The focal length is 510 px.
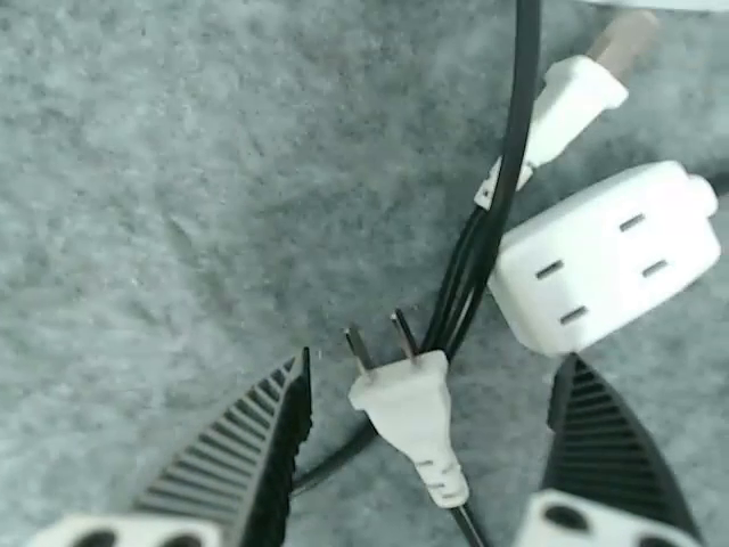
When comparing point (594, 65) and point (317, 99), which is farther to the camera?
point (317, 99)

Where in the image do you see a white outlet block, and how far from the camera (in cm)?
(604, 266), 11.8 cm

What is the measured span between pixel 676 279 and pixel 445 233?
55 millimetres

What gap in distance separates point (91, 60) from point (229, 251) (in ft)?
0.20

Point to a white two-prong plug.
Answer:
(409, 414)

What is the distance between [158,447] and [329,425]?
0.05m

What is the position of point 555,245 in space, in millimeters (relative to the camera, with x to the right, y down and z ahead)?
(44, -7, 117)

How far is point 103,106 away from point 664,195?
0.460ft

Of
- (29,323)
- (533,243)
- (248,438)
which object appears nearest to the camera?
(248,438)

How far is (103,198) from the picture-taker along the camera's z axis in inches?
5.36

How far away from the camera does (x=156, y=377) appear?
0.14m

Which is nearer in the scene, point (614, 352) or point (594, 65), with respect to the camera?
point (594, 65)

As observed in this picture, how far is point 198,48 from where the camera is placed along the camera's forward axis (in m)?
0.13

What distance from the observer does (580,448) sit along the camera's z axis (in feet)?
0.29

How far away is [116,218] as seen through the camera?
5.38 inches

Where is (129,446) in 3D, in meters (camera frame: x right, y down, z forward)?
(-0.064, 0.047, 0.143)

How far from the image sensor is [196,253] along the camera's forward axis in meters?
0.14

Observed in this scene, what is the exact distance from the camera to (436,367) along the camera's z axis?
123mm

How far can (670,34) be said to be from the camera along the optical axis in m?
0.13
